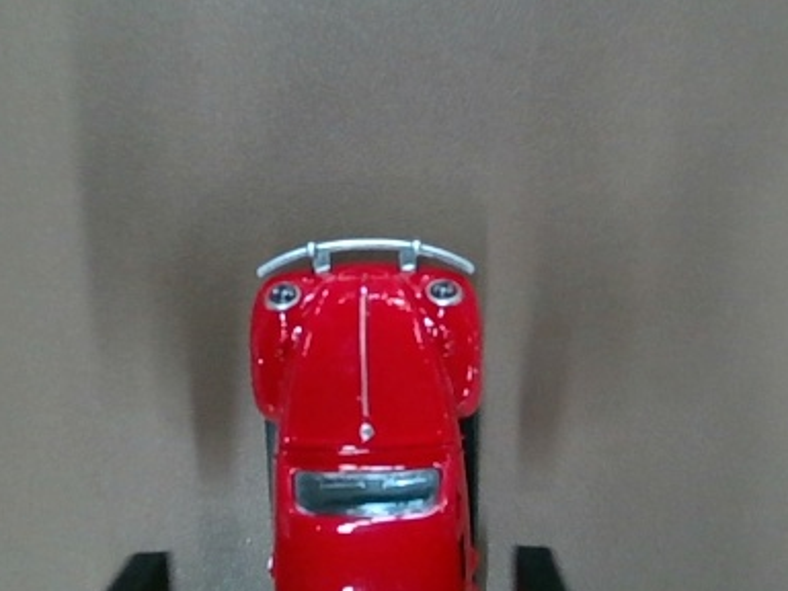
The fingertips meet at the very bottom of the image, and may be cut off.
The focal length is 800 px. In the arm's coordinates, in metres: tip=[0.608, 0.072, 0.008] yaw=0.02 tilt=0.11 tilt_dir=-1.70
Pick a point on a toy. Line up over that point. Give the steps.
Toy: at (368, 345)
Spot straight below the gripper: (344, 582)
Gap right in the picture ≈ 0.007 m
Gap up in the picture ≈ 0.054 m
Picture right, in the arm's axes = (cos(yaw), sin(yaw)) = (cos(0.02), sin(0.02)) = (1.000, 0.020)
Picture up, in the arm's axes = (-sin(yaw), cos(yaw)) = (-0.020, 1.000)
Move = gap right * picture right + gap up * picture up = 0.007 * (1.000, 0.020) + 0.054 * (-0.020, 1.000) = (0.006, 0.054) m
Goal = tip + move = (0.608, 0.072) + (0.006, 0.054) = (0.614, 0.126) m
Distance to move = sqrt(0.006^2 + 0.054^2) = 0.054 m
Lined up before moving (within 0.02 m)? 0.054 >= 0.02, so no
